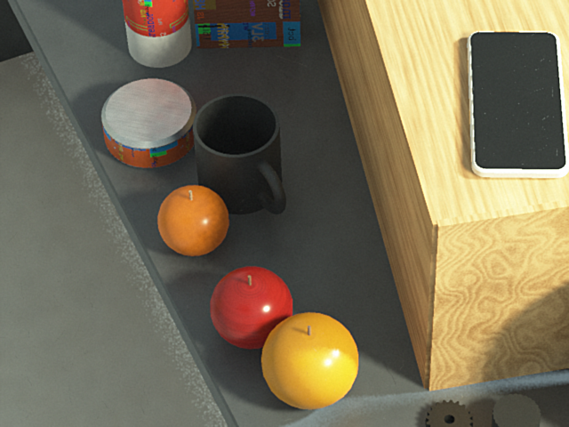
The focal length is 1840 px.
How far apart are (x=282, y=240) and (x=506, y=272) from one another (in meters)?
0.268

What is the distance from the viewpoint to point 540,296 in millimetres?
1412

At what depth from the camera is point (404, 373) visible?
58.91 inches

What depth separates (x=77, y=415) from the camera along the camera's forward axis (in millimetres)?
2359

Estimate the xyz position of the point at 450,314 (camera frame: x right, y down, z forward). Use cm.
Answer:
(12.7, 7.7, 140.9)

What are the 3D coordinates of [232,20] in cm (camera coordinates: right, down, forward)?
(-4.8, -18.0, 171.2)

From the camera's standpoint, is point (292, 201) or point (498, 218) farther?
point (292, 201)

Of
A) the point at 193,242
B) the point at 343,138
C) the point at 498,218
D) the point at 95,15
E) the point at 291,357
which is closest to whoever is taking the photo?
the point at 498,218

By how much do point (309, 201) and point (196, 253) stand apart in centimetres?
12.1

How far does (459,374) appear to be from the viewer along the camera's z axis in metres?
1.473

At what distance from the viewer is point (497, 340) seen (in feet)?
4.747

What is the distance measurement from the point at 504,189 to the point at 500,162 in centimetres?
2.1

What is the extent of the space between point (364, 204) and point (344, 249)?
54mm

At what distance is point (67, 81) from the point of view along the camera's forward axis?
1.719 meters

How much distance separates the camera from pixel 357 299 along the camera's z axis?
5.072ft

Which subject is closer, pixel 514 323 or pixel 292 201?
pixel 514 323

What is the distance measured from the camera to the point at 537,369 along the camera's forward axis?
1.488 meters
